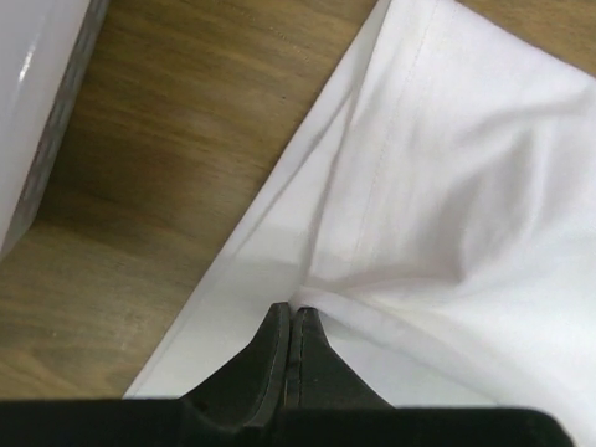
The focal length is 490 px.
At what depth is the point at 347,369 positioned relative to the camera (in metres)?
0.093

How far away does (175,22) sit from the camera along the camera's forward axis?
16.2cm

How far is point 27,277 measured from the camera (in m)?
0.171

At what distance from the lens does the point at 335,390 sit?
0.269ft

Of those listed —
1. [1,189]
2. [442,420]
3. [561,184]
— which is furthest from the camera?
[561,184]

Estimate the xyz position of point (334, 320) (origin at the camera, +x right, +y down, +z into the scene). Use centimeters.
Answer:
(1.3, 3.4, 16.8)

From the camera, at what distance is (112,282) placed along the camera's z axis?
17.1 cm

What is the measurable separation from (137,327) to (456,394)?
12.0 centimetres

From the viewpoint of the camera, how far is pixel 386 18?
15.9 centimetres

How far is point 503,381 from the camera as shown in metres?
0.173

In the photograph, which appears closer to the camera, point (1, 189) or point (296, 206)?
point (1, 189)

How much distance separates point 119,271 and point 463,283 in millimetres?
120

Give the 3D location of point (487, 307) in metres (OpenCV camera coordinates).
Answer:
(0.067, 0.030, 0.168)

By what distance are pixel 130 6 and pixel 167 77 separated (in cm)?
2.4

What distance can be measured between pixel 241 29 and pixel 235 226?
0.212 ft

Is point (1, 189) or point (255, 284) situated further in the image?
point (255, 284)

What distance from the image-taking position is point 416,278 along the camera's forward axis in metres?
0.168

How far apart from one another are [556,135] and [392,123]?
2.17 inches

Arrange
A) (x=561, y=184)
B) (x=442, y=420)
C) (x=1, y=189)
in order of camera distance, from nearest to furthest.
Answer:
(x=442, y=420), (x=1, y=189), (x=561, y=184)

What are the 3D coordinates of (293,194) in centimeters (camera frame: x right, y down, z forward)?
(-0.1, -1.0, 16.9)

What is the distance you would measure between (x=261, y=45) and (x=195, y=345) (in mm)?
106

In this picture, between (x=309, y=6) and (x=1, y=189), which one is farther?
(x=309, y=6)

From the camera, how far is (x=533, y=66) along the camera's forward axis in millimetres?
161
